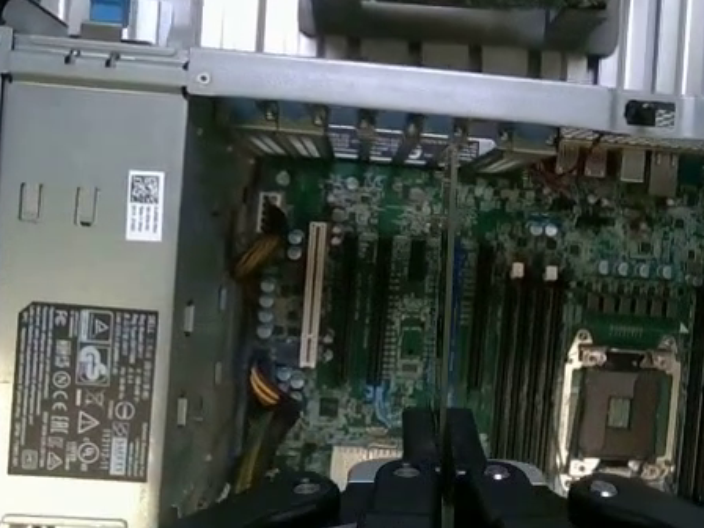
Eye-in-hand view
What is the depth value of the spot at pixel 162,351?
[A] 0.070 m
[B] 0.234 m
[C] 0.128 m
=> B
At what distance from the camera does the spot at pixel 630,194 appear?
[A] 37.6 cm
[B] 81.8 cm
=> A
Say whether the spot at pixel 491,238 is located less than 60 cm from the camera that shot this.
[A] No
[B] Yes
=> B
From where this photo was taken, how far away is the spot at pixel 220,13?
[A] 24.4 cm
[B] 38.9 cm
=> B
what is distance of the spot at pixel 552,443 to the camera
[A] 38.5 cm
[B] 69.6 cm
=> A
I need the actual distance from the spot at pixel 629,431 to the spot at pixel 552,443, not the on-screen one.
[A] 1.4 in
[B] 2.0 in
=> B
